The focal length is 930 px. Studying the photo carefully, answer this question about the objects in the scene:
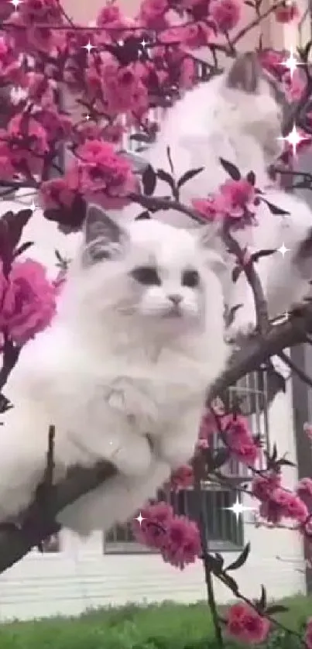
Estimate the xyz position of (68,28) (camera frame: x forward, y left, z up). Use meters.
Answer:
(1.04, 0.10, 0.33)

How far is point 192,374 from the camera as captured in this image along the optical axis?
3.19ft

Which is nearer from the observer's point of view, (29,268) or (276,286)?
(29,268)

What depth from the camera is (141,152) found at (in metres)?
1.03

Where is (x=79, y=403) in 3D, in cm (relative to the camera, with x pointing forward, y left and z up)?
(93, 8, -8)

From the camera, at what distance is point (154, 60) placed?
1.08 meters

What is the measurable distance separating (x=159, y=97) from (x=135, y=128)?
55 millimetres

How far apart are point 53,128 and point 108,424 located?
1.09ft

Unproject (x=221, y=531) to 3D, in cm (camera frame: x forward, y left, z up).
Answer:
(102, -7, -23)

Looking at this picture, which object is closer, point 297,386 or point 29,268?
point 29,268

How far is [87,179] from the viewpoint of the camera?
37.6 inches

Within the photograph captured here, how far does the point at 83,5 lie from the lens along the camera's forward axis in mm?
1074

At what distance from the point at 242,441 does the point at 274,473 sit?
59 millimetres

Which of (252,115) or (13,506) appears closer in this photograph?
(13,506)

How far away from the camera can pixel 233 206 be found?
40.7 inches

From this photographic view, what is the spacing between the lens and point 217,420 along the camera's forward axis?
1001 millimetres

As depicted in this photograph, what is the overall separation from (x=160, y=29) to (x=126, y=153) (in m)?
0.18

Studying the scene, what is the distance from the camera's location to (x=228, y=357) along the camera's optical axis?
100cm

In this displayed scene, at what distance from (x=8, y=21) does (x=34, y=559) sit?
58cm

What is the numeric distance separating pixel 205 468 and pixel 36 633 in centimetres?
24

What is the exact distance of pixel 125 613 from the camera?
95 cm
